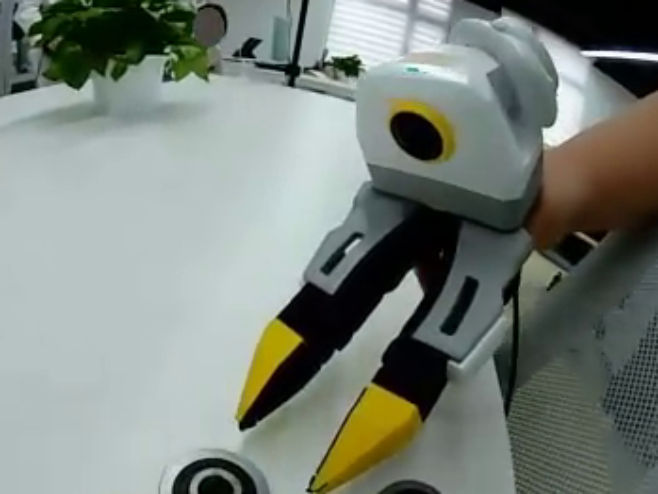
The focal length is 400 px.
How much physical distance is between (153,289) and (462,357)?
0.194 metres

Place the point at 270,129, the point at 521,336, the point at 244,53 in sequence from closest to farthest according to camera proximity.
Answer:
the point at 521,336
the point at 270,129
the point at 244,53

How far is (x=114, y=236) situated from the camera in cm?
28.6

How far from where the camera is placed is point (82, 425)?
139 millimetres

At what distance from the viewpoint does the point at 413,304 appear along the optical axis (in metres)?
0.312

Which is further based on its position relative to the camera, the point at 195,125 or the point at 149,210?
the point at 195,125

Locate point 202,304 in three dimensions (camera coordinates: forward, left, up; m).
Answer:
(0.240, 0.079, -0.035)

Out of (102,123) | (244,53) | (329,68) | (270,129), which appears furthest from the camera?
(329,68)

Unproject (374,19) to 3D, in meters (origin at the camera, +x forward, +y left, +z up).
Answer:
(4.831, -0.753, 3.122)

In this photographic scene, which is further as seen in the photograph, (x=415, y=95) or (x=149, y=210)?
(x=149, y=210)

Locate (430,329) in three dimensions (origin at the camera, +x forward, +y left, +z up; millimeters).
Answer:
(146, -39, -30)

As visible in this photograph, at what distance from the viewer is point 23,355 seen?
15.9cm

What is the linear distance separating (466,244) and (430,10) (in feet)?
18.858

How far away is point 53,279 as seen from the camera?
22.0cm

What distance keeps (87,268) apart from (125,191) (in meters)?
0.150

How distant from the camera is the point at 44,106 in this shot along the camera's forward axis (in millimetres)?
709

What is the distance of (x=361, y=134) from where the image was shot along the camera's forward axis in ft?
0.558

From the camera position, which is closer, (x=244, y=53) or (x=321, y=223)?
(x=321, y=223)

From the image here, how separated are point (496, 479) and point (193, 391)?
0.173m

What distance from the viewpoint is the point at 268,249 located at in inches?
12.76

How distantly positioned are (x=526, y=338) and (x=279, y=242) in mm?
221

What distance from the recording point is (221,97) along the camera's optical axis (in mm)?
1080

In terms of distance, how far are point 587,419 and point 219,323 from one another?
0.249 m
